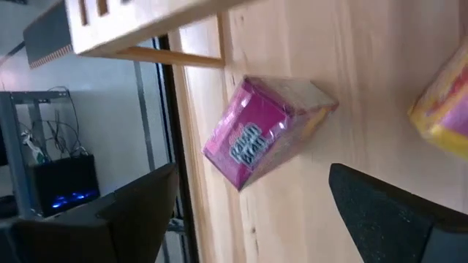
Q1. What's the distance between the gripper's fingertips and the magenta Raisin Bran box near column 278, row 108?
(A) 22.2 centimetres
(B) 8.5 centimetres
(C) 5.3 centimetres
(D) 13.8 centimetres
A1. C

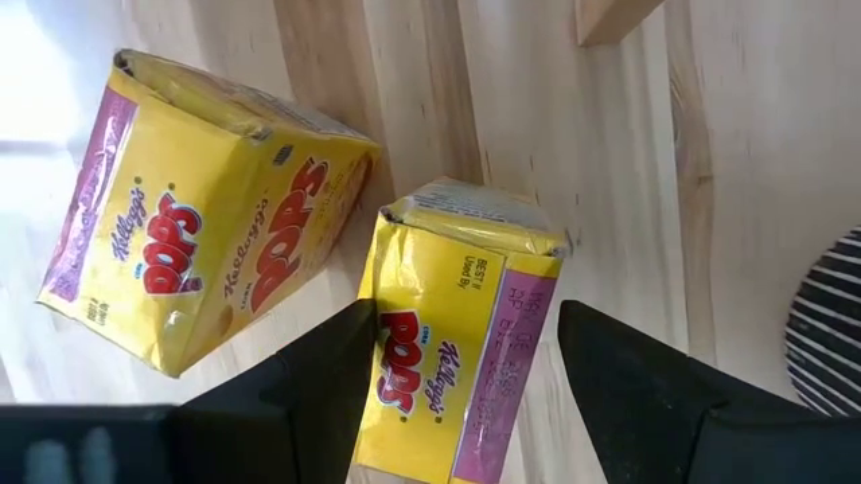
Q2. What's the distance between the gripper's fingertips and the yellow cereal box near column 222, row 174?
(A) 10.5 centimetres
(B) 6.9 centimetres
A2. B

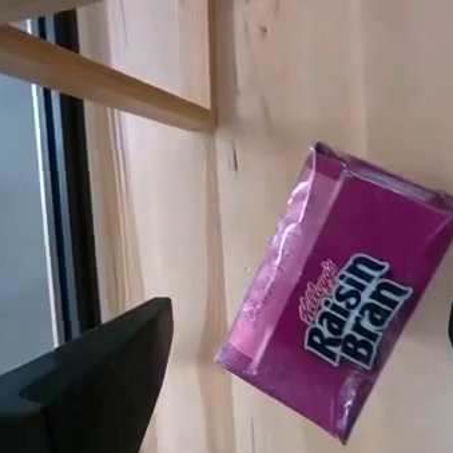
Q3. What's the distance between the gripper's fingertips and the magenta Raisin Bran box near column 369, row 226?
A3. 2.6 centimetres

